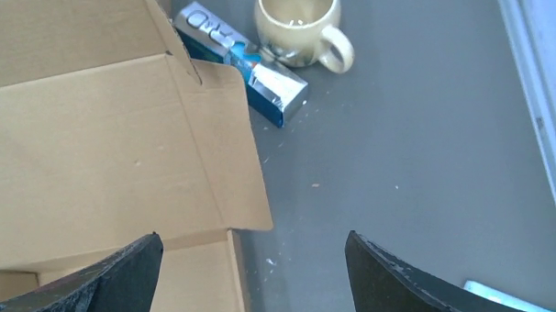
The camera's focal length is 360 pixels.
toothpaste box pixel: (245, 61)
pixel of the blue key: Can't see any blue key.
